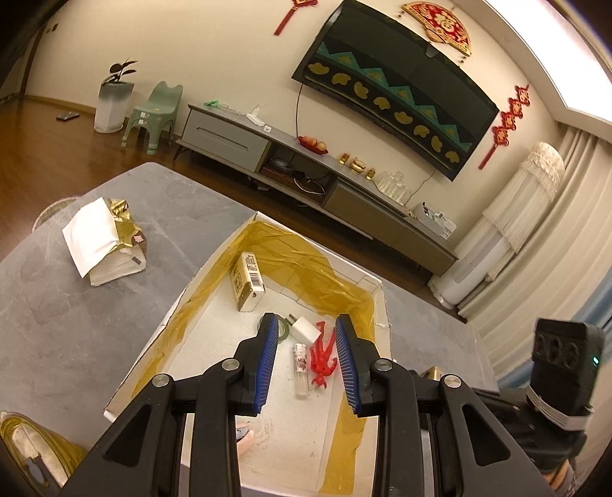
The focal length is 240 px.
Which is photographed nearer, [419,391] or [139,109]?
[419,391]

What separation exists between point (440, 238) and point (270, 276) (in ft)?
5.950

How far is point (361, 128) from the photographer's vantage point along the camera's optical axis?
1.491 m

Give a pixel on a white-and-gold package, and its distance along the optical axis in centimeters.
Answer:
[103, 241], 21.9 centimeters

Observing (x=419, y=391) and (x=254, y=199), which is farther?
(x=254, y=199)

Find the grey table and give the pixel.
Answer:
(57,325)

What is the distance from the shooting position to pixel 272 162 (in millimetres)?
1509

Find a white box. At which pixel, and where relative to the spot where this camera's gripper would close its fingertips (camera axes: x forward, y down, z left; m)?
(176, 308), offset (0.044, 0.007, 0.109)

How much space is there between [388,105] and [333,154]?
1.843 feet

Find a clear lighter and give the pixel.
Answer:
(301, 369)

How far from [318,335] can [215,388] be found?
295 millimetres

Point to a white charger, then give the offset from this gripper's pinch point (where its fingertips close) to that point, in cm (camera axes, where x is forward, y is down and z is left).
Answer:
[305,329], offset (21.1, 7.0, 0.1)

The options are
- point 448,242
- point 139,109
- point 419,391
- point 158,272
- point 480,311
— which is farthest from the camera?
point 448,242

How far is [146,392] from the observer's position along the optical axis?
0.057 meters

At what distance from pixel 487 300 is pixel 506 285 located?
0.758 ft

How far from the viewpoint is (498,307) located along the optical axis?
4.858 ft

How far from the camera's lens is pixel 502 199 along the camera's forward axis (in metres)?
1.364

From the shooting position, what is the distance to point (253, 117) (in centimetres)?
141.3

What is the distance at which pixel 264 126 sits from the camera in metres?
1.404

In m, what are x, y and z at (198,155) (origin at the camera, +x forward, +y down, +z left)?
(1.637, -0.841, 0.875)

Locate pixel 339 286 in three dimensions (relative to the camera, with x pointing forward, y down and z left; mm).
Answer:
(367, 43, -53)

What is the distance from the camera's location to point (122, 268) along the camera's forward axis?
255mm

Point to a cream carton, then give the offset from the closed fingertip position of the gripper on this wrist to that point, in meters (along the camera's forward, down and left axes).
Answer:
[248,281], offset (0.186, -0.004, 0.079)
